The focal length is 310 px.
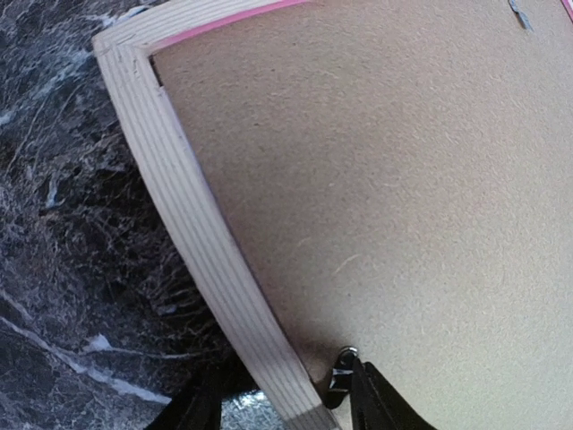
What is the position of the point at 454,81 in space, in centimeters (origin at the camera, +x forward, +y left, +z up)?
(10.1, -7.0, 5.4)

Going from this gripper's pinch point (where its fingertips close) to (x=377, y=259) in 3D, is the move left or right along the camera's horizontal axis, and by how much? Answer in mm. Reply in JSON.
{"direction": "right", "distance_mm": 30}

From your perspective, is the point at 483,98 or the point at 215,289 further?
the point at 483,98

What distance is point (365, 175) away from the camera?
0.096m

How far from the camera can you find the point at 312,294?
9.5 cm

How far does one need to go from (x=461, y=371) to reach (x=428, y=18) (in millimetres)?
151

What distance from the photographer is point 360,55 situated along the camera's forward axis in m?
0.095

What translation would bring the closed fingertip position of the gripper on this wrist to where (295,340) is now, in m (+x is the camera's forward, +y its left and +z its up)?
(0.003, -0.003, 0.013)

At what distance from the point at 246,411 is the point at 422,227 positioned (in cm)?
9.5

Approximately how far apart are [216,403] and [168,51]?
0.370 feet

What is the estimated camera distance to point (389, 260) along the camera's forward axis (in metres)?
0.098

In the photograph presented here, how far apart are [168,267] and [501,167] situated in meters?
0.136

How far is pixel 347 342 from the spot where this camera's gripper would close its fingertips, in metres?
0.024

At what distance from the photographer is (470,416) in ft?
0.357

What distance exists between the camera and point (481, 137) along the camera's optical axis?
104 millimetres

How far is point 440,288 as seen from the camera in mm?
102

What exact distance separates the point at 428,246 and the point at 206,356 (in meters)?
0.087

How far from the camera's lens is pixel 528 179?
109 mm

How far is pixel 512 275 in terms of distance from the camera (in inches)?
4.27

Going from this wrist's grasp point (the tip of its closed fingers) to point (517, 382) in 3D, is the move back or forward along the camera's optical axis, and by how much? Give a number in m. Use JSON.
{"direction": "forward", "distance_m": 0.022}

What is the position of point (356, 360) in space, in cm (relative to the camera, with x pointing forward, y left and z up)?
(9.1, -2.6, -4.7)

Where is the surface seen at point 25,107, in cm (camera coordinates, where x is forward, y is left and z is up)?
(8.3, 9.5, 4.1)

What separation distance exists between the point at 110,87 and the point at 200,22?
0.034 meters
